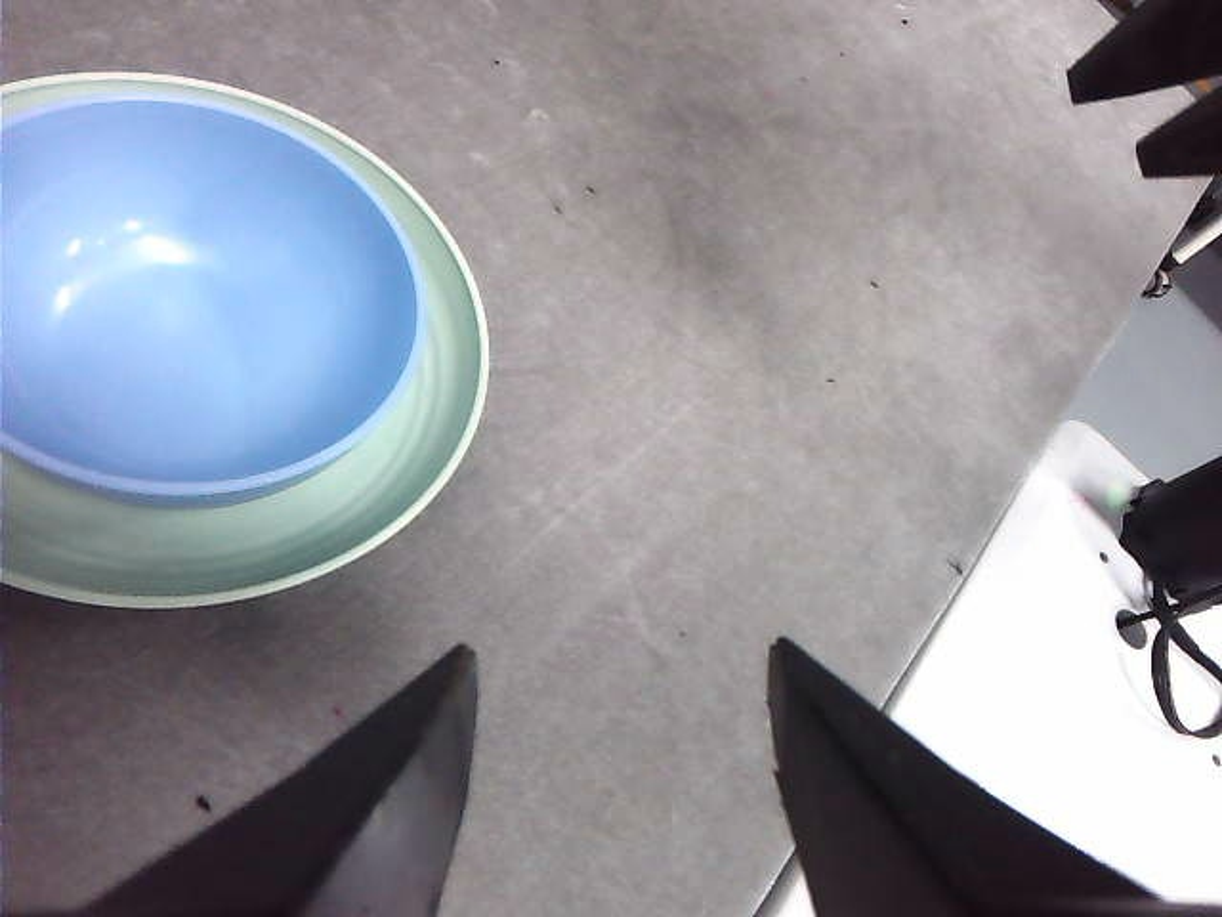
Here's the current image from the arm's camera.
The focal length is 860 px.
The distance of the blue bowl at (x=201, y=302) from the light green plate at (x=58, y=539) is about 4.0 inches.
